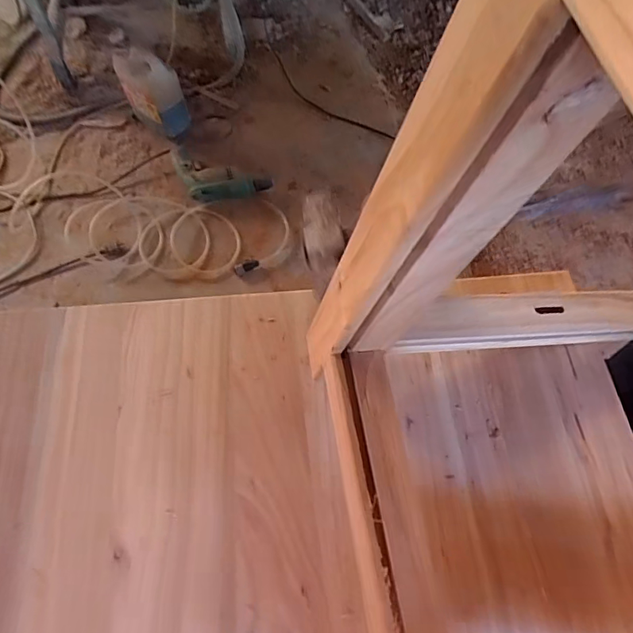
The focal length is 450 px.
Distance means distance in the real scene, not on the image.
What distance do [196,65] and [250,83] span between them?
0.272 meters

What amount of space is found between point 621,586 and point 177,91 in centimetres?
129.9

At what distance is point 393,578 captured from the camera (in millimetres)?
346

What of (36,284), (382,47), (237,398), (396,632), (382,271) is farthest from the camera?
(382,47)

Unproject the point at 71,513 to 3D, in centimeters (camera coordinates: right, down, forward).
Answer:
(-23.5, 18.9, 43.6)

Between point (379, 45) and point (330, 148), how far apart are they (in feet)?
1.358

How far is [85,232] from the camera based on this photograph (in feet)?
3.597

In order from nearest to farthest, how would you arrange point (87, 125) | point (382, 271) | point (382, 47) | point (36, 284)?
point (382, 271)
point (36, 284)
point (87, 125)
point (382, 47)

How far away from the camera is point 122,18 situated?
1.366 metres

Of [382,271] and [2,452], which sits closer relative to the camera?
[382,271]

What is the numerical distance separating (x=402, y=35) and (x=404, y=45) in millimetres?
39

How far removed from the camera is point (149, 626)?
401mm

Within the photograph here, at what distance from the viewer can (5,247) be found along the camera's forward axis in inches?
43.66

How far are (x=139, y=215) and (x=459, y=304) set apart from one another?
96.4cm

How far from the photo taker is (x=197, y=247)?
1147mm

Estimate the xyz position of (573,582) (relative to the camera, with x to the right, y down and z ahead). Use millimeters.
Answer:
(245, 253, 432)

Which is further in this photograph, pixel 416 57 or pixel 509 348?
pixel 416 57

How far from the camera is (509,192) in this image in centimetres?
23.6

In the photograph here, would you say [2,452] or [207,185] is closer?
[2,452]

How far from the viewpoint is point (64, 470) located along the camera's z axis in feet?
1.491

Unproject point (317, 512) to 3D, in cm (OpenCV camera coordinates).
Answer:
(0.1, 19.5, 45.2)

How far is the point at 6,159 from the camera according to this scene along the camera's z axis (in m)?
1.214

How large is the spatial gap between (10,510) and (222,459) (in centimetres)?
20.5
